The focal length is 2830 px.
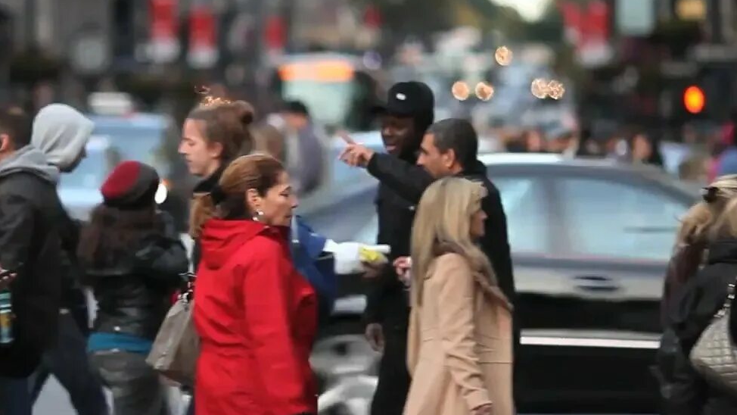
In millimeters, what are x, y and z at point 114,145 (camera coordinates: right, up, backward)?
(-2482, 603, -27577)

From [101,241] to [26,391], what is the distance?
0.65 metres

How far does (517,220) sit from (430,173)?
14.2 ft

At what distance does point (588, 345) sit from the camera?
1410 centimetres

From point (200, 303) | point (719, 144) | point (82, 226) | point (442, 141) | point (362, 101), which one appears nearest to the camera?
point (200, 303)

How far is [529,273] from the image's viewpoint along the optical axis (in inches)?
559

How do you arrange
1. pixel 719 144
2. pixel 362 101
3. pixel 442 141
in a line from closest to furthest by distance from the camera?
pixel 442 141
pixel 719 144
pixel 362 101

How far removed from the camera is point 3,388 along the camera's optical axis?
10199 millimetres

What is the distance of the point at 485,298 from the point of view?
940 centimetres

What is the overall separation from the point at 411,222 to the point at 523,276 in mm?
3548

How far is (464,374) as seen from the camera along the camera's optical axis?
9.10 m

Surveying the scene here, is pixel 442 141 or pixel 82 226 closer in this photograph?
pixel 442 141

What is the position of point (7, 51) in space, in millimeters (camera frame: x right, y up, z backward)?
(-8232, 3562, -64146)

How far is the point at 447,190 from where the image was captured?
9.19m

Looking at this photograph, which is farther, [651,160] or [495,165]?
[651,160]

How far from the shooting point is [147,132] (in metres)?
28.2

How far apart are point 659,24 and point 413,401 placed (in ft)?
187

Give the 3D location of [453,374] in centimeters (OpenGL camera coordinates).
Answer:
(27, -54, -911)

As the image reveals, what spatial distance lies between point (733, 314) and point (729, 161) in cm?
1271

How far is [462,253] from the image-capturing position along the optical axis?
9.11 meters

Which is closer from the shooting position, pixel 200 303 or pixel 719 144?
pixel 200 303

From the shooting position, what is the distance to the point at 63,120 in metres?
10.4

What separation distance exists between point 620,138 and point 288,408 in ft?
84.1
